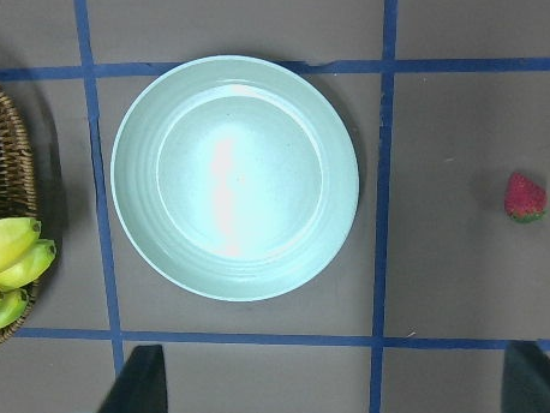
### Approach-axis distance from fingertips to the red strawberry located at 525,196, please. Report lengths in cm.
27.8 cm forward.

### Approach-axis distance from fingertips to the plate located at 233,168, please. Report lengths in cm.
30.8 cm forward.

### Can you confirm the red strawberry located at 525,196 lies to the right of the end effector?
yes

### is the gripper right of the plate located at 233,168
yes

